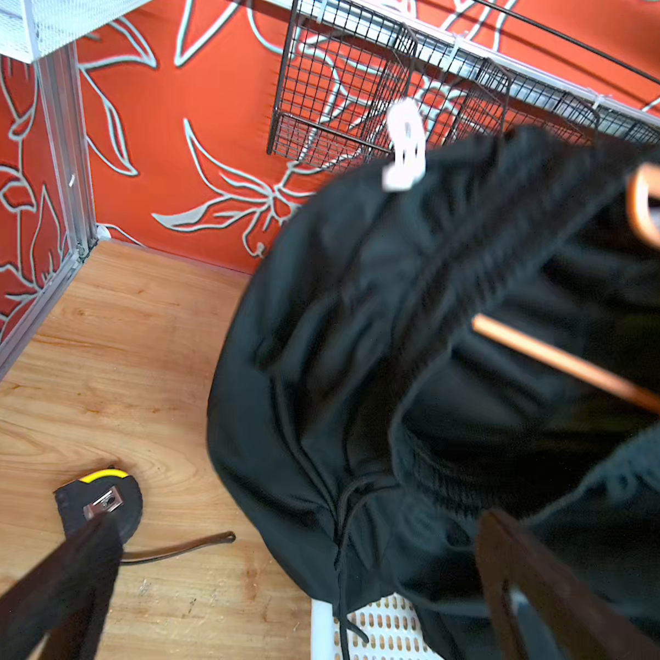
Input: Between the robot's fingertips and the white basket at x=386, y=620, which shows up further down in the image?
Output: the white basket at x=386, y=620
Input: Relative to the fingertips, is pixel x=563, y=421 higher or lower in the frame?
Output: higher
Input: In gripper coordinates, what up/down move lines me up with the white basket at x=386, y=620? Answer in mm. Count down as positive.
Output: +350
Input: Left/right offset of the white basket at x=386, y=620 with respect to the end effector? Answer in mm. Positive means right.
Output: +95
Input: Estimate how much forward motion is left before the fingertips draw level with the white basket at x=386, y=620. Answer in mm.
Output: 149
